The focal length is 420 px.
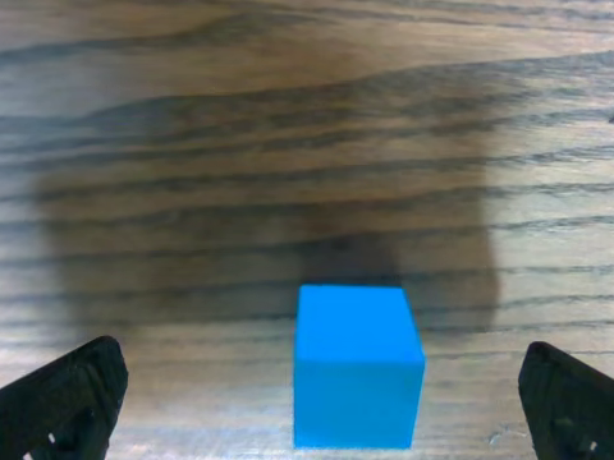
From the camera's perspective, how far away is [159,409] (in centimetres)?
12.2

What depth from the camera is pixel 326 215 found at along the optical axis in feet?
0.312

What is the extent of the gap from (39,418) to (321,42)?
0.085m

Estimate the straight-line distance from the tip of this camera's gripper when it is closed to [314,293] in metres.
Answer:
0.015

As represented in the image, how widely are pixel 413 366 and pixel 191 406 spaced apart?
7.5 centimetres

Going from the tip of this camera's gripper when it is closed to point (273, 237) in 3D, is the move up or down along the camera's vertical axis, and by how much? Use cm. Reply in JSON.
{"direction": "up", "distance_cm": 2.8}

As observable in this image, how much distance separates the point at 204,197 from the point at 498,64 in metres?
0.067

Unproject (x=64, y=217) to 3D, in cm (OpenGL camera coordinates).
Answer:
(-5.6, 0.3, -9.8)

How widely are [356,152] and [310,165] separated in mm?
10

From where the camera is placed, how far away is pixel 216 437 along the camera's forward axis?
126 mm

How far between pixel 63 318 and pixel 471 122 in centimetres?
11.0

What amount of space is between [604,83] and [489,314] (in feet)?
0.189

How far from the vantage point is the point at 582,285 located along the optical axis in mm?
100

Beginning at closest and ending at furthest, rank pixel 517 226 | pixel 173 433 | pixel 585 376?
pixel 585 376 < pixel 517 226 < pixel 173 433

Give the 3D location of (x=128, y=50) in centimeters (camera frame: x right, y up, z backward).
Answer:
(-3.5, 3.5, -8.3)

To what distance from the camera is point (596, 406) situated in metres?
0.069

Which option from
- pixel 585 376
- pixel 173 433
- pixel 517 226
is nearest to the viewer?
pixel 585 376

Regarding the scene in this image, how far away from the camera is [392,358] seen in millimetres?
76

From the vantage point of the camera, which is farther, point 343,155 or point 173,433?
point 173,433

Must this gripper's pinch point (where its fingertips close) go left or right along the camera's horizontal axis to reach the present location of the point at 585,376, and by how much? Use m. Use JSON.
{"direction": "right", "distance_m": 0.047}

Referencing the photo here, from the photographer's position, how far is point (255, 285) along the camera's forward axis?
103 mm

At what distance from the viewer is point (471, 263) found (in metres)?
0.099

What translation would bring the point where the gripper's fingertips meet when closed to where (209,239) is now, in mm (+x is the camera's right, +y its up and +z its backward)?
(-27, 28, -2)

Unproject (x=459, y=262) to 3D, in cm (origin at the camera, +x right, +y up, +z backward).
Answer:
(3.7, -0.8, -9.9)

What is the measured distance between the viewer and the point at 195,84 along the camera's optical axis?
0.085 metres

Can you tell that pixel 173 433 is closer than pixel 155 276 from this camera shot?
No
